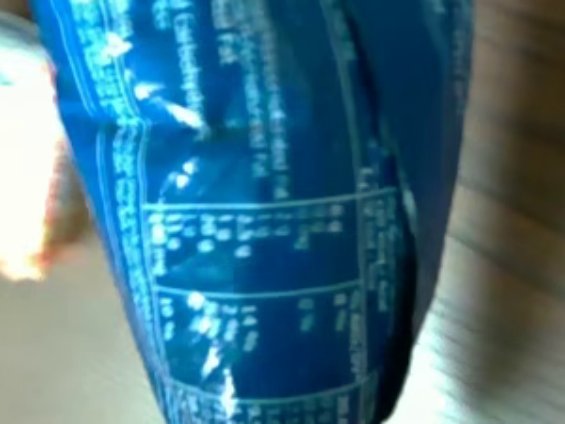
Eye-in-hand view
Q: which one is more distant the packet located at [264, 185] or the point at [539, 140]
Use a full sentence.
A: Out of the packet located at [264, 185] and the point at [539, 140], the one further from the camera is the point at [539, 140].
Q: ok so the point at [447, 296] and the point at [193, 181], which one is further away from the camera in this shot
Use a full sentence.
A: In terms of distance to the camera, between the point at [447, 296] and the point at [193, 181] the larger belongs to the point at [447, 296].
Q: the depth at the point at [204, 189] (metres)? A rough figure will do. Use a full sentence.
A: From the look of it, the point at [204, 189] is 0.06 m from the camera.
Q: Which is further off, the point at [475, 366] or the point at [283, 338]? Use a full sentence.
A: Of the point at [475, 366] and the point at [283, 338], the more distant from the viewpoint is the point at [475, 366].
